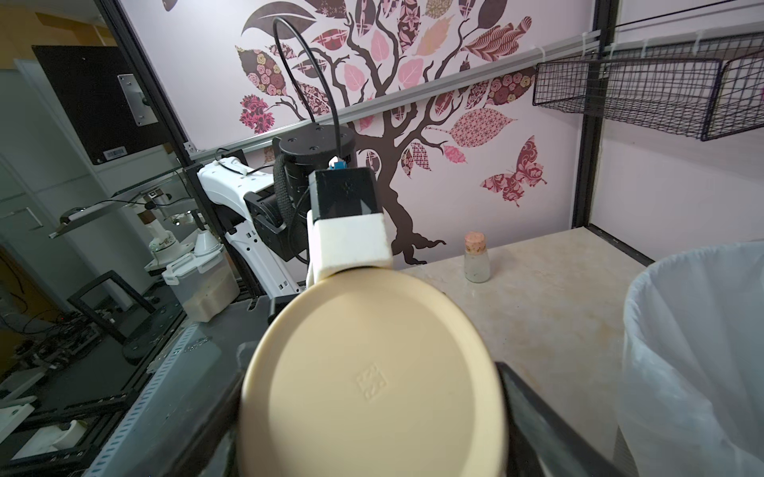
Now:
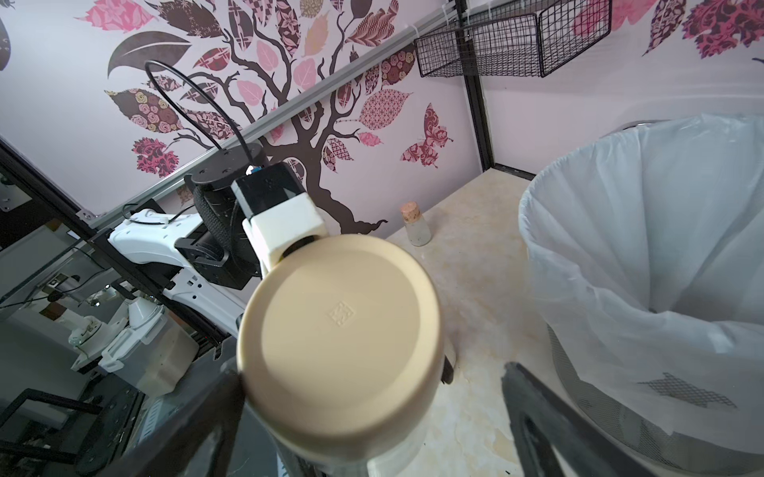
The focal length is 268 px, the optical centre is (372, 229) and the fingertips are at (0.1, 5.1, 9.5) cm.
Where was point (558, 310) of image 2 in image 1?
[660, 447]
